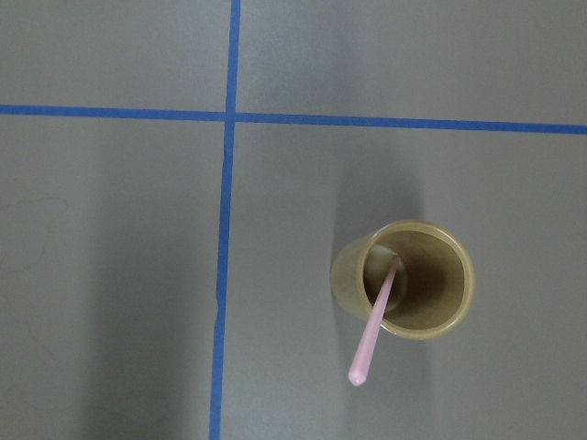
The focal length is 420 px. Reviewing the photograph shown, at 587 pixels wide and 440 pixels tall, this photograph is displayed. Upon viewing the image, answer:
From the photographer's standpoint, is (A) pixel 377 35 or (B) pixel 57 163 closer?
(B) pixel 57 163

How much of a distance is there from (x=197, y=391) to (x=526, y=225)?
35.9cm

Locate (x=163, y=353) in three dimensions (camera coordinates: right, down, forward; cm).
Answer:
(-12.2, 12.6, 39.6)

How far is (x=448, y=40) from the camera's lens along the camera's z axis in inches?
17.64

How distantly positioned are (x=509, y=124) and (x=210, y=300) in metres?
0.352

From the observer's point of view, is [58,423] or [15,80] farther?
[15,80]

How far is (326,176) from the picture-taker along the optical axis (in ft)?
1.393

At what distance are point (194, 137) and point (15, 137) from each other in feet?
0.578

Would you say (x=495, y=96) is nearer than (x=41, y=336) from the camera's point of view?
No

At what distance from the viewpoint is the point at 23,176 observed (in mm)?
412

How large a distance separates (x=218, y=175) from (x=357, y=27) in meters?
0.214

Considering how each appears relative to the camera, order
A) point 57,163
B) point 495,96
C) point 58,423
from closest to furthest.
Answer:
point 58,423 → point 57,163 → point 495,96

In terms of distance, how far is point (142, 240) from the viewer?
409mm

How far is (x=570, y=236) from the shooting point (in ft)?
1.398

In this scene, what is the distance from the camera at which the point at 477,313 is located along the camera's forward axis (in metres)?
0.413

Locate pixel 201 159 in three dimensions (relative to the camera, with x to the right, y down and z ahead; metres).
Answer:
(-0.093, -0.058, 0.422)

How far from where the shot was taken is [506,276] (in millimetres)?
419

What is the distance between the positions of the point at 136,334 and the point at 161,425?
0.283 feet

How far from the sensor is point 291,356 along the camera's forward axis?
40.1cm

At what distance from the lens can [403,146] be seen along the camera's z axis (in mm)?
432

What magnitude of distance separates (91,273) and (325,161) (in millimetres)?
250

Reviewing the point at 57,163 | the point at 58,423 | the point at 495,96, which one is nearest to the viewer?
the point at 58,423

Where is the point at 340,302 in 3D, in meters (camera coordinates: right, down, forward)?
(0.043, 0.077, 0.393)
